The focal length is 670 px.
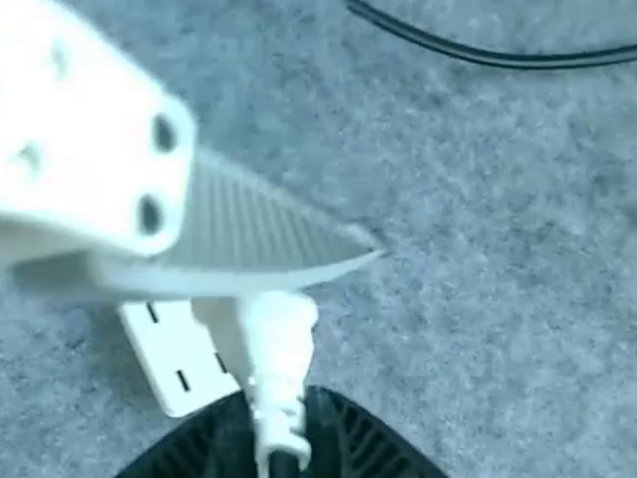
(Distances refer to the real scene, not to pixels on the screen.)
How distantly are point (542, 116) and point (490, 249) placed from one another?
4.6 centimetres

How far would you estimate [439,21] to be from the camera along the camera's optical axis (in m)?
0.217

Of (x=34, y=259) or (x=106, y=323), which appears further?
(x=106, y=323)

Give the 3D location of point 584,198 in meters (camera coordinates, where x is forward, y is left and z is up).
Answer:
(0.217, -0.086, 0.013)

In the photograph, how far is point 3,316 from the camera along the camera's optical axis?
202 mm

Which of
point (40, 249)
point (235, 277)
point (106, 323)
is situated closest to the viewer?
point (40, 249)

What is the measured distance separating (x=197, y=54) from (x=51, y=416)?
0.118 m

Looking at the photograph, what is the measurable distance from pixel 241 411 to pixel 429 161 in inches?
4.79

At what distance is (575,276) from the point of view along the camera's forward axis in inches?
8.51

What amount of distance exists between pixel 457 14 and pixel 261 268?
13.7 cm

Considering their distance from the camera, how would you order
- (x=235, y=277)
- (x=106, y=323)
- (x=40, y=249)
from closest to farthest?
(x=40, y=249) < (x=235, y=277) < (x=106, y=323)

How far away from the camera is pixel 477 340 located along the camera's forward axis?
8.35 inches

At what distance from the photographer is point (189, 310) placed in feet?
0.607

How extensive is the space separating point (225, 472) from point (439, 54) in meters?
0.155

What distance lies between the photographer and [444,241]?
21.3 cm

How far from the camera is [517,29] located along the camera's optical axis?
21.9cm

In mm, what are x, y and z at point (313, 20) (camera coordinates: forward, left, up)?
(213, 2, 68)

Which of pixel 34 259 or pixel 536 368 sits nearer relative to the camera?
pixel 34 259

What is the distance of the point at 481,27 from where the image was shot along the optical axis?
0.218 m

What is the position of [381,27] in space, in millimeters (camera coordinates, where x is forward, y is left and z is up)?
(215, -20, 66)

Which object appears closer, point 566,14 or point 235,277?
point 235,277

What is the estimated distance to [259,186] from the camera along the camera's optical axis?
0.122 meters

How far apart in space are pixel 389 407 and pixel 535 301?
0.058 meters
